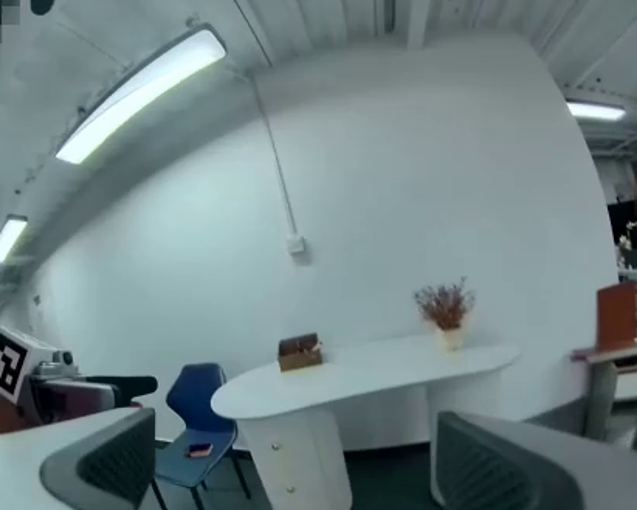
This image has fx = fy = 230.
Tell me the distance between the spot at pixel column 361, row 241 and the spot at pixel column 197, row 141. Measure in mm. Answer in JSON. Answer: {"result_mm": 1281}
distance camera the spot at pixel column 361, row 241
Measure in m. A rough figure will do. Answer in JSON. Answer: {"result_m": 1.22}
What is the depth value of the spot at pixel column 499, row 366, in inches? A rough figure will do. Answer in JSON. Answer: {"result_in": 23}
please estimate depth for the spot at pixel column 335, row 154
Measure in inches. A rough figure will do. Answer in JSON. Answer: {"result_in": 51}
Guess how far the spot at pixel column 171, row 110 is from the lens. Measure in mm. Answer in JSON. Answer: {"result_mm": 1475}
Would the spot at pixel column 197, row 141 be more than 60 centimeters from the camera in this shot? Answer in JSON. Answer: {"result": true}
